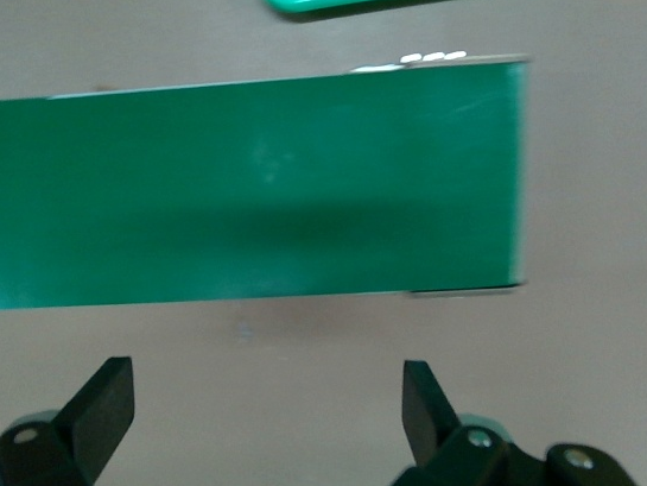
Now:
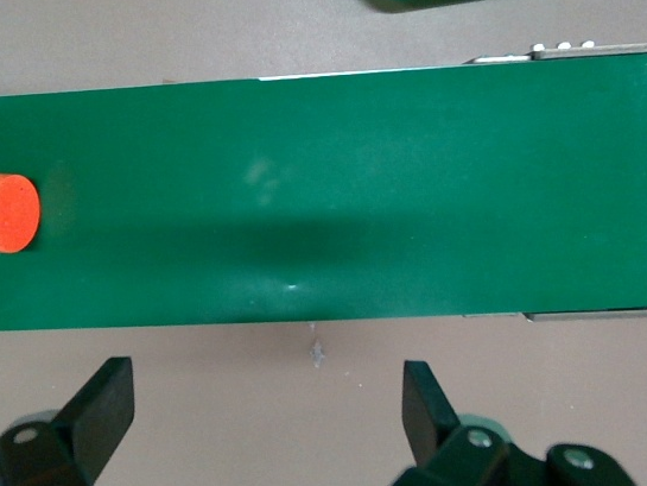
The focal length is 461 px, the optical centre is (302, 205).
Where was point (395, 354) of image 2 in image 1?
[311, 330]
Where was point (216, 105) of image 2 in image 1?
[130, 113]
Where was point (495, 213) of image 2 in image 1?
[378, 204]
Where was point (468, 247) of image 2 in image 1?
[356, 234]
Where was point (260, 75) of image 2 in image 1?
[182, 81]
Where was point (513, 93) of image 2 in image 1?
[389, 99]
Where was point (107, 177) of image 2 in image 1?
[37, 178]
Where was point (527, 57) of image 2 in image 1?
[403, 66]
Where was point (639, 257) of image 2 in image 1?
[505, 240]
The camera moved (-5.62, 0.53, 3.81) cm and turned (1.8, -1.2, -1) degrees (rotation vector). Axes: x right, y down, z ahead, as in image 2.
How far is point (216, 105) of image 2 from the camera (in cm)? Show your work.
Match in image 1: (130, 113)
Lens distortion: small
Without the rotation = (130, 113) rotated by (-1.8, 1.2, 1) degrees = (143, 126)
Parallax in x = 143 - 216 = -73 px
Pixels from centre = 143 - 302 = -159 px
Depth = (focal length * move right - pixels from centre * move ahead) / parallax = (461 * (-5.62) - (-159) * 3.81) / (-73) = (-2590.82 - (-605.79)) / (-73) = -1985.03 / (-73) = 27.2 cm
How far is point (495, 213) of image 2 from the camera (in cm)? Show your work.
Match in image 1: (378, 204)
Lens distortion: small
Without the rotation = (378, 204) rotated by (-1.8, 1.2, 1) degrees = (388, 220)
Parallax in x = 388 - 495 = -107 px
Pixels from centre = 388 - 302 = 86 px
Depth = (focal length * move right - pixels from centre * move ahead) / parallax = (461 * (-5.62) - 86 * 3.81) / (-107) = (-2590.82 - 327.66) / (-107) = -2918.48 / (-107) = 27.3 cm
